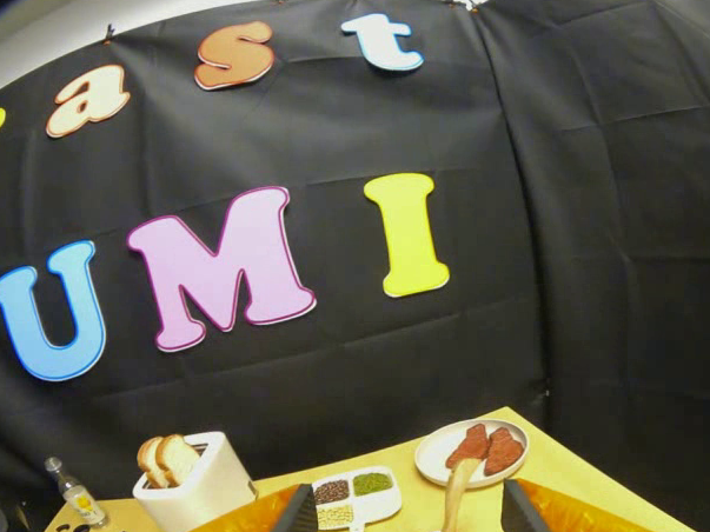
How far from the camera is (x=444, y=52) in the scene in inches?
39.56

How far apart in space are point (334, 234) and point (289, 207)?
123 mm

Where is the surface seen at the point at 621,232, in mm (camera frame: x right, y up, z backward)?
(626, 118, -747)

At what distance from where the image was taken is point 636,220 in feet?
2.325

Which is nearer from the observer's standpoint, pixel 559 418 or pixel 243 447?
pixel 243 447

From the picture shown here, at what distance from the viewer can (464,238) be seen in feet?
3.040

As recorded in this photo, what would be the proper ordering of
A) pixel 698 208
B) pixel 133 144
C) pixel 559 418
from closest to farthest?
pixel 698 208 < pixel 133 144 < pixel 559 418

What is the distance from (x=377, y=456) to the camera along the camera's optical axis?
2.146 ft

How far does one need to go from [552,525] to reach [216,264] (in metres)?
0.770

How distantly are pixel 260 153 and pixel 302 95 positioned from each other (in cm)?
21.1

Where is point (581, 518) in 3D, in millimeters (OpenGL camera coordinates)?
(69, -87, -76)

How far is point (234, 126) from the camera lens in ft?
2.625

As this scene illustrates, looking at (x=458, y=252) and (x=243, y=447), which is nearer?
(x=243, y=447)

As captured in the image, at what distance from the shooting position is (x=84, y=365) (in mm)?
653

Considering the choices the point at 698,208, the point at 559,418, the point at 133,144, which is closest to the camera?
the point at 698,208

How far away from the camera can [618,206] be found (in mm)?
748

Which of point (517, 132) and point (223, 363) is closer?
point (223, 363)

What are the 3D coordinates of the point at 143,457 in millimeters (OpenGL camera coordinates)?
(-333, -302, -435)

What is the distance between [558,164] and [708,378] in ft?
2.392

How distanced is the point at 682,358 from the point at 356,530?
79.8 cm

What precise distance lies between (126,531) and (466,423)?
75.3 centimetres

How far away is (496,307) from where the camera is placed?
0.929 meters

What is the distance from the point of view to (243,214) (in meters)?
0.780
